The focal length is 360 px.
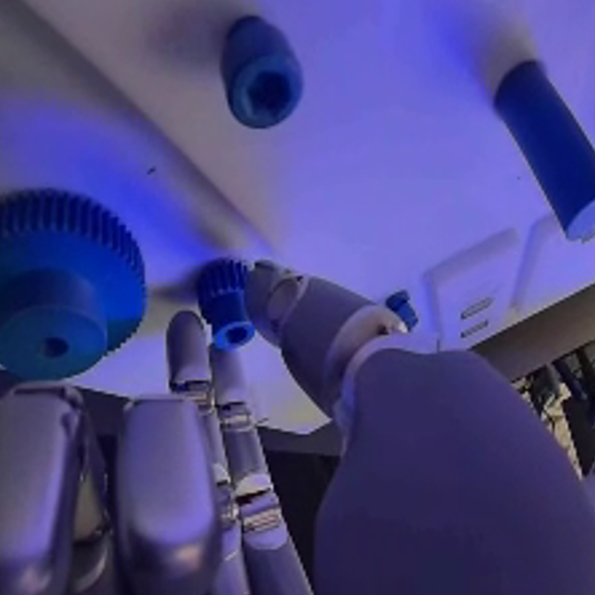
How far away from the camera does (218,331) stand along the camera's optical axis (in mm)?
129

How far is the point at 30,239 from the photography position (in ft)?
0.271

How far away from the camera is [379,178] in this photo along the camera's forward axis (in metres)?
0.117

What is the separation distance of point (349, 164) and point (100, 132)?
0.068m

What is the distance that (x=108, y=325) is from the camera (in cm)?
11.6

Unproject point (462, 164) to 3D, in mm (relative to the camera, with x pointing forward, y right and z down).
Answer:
(122, 57, -40)

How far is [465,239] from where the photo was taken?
16.9 centimetres

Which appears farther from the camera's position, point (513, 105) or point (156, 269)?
point (156, 269)

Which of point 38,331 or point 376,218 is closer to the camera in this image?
point 38,331

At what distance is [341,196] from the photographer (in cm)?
11.8

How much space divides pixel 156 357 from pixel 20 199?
95 millimetres

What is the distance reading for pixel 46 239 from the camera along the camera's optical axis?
85 mm

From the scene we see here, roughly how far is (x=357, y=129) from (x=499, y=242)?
11.6 cm

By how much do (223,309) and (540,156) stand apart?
106mm

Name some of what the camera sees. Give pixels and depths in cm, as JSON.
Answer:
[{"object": "short blue peg", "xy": [258, 68], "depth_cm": 5.9}, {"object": "blue cylinder", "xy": [556, 146], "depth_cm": 7.6}, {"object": "small blue gear", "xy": [229, 296], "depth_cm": 13.2}]

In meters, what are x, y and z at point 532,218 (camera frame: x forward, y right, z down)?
(0.169, 0.120, -0.040)

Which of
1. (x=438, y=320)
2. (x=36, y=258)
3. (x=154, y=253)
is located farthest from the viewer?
(x=438, y=320)

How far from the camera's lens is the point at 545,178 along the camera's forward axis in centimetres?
8.0
